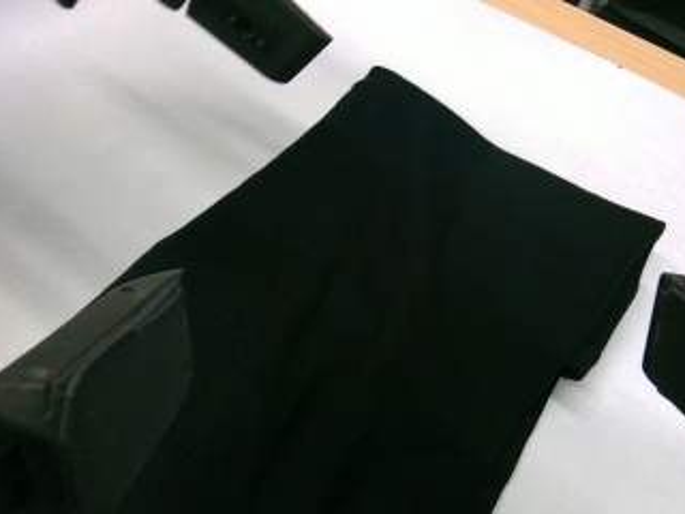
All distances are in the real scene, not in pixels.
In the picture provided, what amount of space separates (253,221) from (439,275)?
0.316ft

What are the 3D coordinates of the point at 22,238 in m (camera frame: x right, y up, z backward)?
(-0.149, 0.009, -0.227)

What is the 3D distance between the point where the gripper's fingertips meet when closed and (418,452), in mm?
102

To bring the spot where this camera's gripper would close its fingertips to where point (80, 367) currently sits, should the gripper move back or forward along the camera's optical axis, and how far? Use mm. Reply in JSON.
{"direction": "back", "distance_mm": 52}

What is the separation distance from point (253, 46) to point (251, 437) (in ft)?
0.463

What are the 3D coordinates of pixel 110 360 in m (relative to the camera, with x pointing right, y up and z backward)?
(-0.031, -0.014, -0.064)

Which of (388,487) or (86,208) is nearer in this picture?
(388,487)

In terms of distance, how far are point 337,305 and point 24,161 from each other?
0.180 m

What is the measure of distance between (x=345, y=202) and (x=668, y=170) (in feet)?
0.659

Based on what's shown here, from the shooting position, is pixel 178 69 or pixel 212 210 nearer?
pixel 212 210

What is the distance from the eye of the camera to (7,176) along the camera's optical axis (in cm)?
24.6

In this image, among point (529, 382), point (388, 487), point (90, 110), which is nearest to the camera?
point (388, 487)

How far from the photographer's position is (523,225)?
9.32 inches

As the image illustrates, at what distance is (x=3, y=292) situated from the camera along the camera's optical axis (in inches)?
8.40

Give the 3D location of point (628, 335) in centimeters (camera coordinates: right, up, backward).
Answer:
(13.8, -3.8, -21.4)

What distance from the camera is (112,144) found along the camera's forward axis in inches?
10.22

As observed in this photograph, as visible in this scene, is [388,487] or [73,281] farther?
[73,281]

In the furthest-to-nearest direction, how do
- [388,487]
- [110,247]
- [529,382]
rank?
[110,247] → [529,382] → [388,487]

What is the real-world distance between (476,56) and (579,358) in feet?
0.716

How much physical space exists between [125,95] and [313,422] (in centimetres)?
21.8

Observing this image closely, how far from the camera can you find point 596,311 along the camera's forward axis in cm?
20.9

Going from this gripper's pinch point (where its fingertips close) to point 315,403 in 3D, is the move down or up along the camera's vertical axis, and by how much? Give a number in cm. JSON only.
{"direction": "down", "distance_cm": 5.4}

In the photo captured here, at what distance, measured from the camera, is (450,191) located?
251 millimetres

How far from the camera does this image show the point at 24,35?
30.2 cm

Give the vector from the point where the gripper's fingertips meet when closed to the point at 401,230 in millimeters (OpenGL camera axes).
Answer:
(14, 20, -126)

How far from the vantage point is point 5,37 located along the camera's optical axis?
0.300 m

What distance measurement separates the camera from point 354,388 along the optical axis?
0.642 feet
